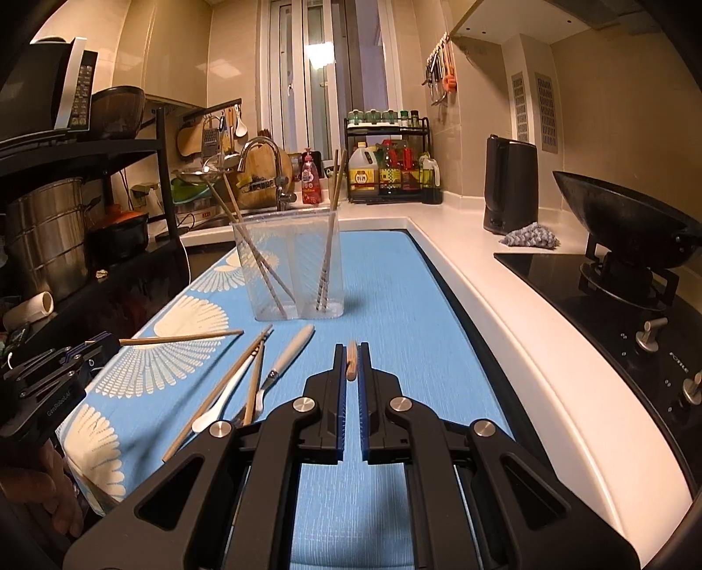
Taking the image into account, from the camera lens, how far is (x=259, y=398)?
0.245 metres

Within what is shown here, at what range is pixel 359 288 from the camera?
47.6cm

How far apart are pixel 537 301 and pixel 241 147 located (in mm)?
1457

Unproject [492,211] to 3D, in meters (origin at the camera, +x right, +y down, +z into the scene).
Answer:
(0.348, -0.185, 0.579)

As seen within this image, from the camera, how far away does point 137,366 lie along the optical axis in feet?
0.901

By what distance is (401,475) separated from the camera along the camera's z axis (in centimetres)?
16.7

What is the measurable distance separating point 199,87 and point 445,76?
4.078 ft

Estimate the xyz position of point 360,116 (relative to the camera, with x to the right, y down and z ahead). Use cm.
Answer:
(4.4, -78.2, 105.5)

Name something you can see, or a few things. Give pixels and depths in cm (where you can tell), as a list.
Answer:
- dark kettle (511, 189): 52.4 cm
- clear two-part container (289, 263)
- white spoon (219, 404): 23.3 cm
- wok (623, 228)
- white-handled fork (291, 349): 30.9 cm

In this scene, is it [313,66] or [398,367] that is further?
[313,66]

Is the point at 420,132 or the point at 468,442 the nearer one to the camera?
the point at 468,442

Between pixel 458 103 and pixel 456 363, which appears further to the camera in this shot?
pixel 458 103

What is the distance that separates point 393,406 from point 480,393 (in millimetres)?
205

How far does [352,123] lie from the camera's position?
106.9cm

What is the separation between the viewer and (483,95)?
27.41 inches

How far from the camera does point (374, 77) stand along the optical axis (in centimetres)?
113.7

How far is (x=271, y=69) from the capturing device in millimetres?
1127

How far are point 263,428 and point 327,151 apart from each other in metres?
1.500
